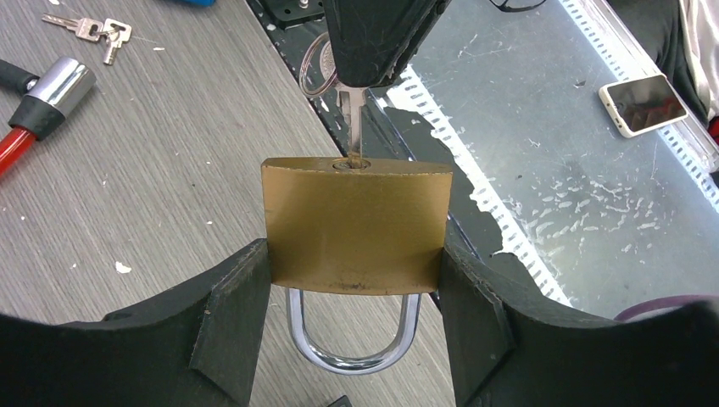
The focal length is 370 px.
**Question:** What's farther from the viewpoint: the brass padlock @ column 355, row 220 or the key @ column 86, row 27? Reply in plain English.
**Answer:** That's the key.

